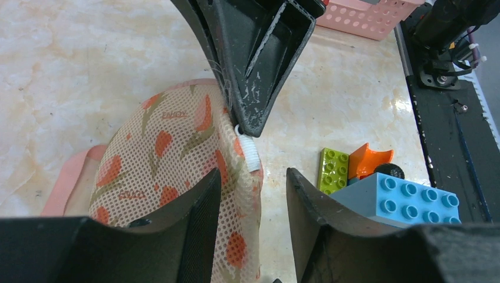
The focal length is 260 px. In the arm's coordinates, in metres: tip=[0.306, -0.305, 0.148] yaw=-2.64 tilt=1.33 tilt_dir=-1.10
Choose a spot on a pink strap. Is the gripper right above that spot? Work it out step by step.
Pink strap: pixel (54, 209)
Spot straight below the gripper: (254, 174)
Offset right in the image: about -0.176 m
Offset up in the image: about -0.002 m
Image right, in the arm's axes = (cos(yaw), sin(yaw)) = (cos(-2.64), sin(-2.64)) = (-0.877, -0.481)
Image up, in the arm's axes = (-sin(yaw), cos(yaw)) = (0.481, -0.877)
Move = offset right * image right + offset up * image up = -0.176 * (-0.877, -0.481) + (-0.002) * (0.481, -0.877) = (0.153, 0.086) m
New position = tip + move = (0.306, -0.305) + (0.153, 0.086) = (0.459, -0.219) m
Length of the move = sqrt(0.153^2 + 0.086^2) = 0.176 m
Lined up (within 0.02 m)? 0.176 >= 0.02, so no
